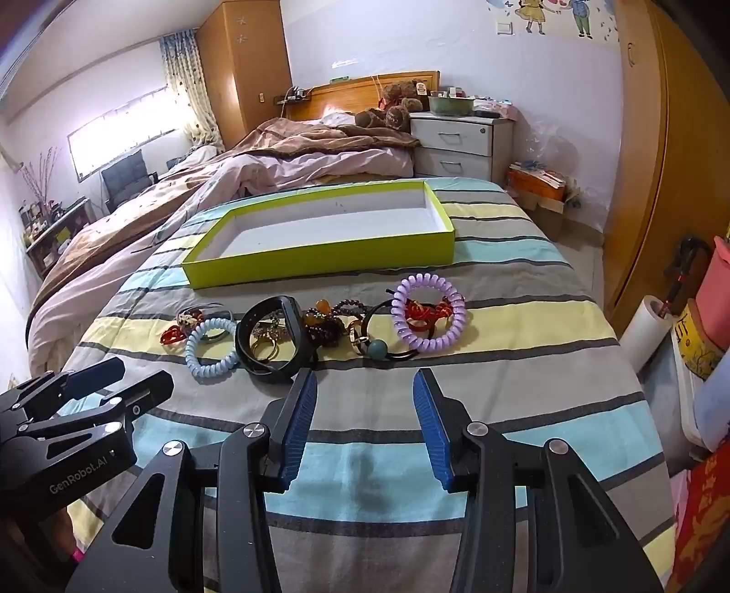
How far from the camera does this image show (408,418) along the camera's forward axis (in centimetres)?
14.5

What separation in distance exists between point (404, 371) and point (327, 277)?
12.2cm

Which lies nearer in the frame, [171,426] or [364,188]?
[171,426]

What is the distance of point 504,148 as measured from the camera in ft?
3.46

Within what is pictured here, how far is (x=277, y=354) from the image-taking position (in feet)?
0.63

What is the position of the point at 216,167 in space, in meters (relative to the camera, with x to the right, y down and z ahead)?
(-0.872, -0.826, 1.362)

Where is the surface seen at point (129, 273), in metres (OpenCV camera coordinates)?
(-0.580, -0.083, 0.515)

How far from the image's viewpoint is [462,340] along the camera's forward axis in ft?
0.60

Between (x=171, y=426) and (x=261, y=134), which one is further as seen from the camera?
(x=261, y=134)

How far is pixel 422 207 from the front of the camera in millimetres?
348

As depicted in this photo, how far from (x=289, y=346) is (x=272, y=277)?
0.09 m

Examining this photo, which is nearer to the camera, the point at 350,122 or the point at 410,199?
the point at 410,199

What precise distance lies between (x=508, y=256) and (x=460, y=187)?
7.98 inches

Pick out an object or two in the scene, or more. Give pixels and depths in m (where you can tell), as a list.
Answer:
- black wristband (274, 340): 0.202 m
- empty lime-green box (320, 262): 0.249 m
- wooden wardrobe (662, 160)
- light blue coil band (212, 349)
- purple coil band (429, 319)

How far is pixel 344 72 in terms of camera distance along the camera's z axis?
62.27 inches

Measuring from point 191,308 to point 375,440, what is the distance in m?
0.20

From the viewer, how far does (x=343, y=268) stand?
0.25 m

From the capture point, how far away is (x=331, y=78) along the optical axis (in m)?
1.68
